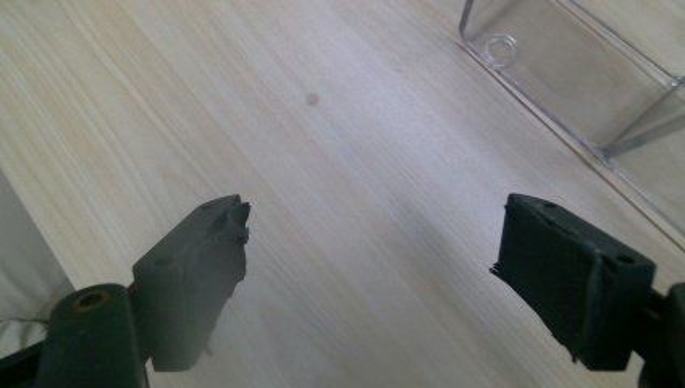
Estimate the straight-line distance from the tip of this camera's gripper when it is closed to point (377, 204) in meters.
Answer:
0.05

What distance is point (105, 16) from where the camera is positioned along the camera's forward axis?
197 mm

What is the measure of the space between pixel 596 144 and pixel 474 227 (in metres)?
0.06

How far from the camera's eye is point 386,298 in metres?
0.15

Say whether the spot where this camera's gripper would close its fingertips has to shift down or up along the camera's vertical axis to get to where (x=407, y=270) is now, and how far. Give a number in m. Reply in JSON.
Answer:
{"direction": "down", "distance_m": 0.027}

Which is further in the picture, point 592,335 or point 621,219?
point 621,219

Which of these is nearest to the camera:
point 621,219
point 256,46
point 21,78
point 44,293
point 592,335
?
point 592,335

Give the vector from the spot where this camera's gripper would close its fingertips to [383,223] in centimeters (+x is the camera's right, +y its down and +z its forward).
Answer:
(1.0, 0.7, 4.3)

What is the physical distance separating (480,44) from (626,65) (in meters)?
0.06

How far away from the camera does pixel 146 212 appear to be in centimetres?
17.4

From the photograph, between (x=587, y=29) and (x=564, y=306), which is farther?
(x=587, y=29)

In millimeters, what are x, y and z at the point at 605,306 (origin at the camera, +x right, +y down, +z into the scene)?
(50, 21, 66)

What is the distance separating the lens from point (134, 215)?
0.573 feet

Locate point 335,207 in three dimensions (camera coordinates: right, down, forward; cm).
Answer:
(-0.3, 0.6, 16.0)

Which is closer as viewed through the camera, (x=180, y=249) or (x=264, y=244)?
(x=180, y=249)

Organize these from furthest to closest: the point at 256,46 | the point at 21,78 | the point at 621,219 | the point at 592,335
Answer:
the point at 21,78 > the point at 256,46 > the point at 621,219 > the point at 592,335

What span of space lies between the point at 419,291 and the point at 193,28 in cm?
17.6

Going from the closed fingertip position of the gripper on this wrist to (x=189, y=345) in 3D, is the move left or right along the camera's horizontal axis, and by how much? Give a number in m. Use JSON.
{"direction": "left", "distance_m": 0.039}

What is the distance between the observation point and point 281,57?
175mm

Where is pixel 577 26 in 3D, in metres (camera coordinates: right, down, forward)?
(0.105, -0.074, 0.155)

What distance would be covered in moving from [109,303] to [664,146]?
195 mm

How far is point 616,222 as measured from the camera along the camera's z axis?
14.2cm

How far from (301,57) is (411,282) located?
0.390ft

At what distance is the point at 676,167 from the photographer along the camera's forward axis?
141mm

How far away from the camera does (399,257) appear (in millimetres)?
153

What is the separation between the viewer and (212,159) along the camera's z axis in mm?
173

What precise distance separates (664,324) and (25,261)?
409 millimetres
